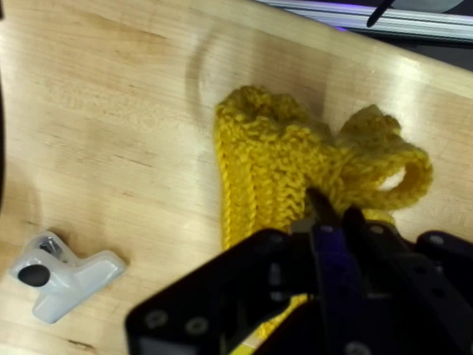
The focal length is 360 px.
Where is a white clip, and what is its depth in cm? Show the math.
Pixel: (72, 281)
Opposite edges: (39, 234), (87, 299)
Size in the image = sqrt((87 - 39)^2 + (299 - 234)^2) = 81 px
Physical size ≈ 6.9 cm
Depth = focal length * physical size / size in the image = 360 * 6.9 / 81 = 30.7 cm
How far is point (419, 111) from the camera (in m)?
0.296
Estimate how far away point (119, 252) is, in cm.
32.3
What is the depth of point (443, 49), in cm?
45.1
